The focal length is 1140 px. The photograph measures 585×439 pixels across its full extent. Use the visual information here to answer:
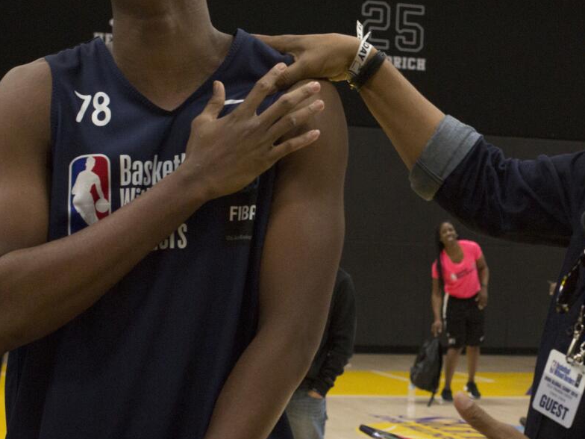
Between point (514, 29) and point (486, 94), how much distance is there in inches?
38.4

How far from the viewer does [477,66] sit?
15228 millimetres

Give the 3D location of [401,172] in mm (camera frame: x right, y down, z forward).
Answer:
(1440, -629, 15100)

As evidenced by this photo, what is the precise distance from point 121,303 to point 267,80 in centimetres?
41

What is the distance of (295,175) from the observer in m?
1.81

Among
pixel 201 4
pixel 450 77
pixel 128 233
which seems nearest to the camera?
pixel 128 233

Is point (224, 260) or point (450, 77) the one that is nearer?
point (224, 260)

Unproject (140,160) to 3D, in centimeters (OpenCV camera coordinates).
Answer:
(-23, -9, 177)

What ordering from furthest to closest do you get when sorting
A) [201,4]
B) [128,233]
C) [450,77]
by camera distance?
[450,77]
[201,4]
[128,233]

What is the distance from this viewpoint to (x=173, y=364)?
1.70 m

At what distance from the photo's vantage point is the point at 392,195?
1519 centimetres

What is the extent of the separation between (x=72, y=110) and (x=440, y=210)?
13.5 m

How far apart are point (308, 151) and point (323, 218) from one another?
0.36 feet

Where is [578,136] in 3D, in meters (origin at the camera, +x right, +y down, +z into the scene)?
(3.96, -1.15, 15.58)

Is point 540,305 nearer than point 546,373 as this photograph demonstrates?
No

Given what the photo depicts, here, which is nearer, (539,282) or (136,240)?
(136,240)

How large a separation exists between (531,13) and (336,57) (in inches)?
545

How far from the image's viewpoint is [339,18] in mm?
14732

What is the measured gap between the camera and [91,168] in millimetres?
1758

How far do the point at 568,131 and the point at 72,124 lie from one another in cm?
1440

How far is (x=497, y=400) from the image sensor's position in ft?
38.3

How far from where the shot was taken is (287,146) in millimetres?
1734

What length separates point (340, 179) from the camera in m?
1.87
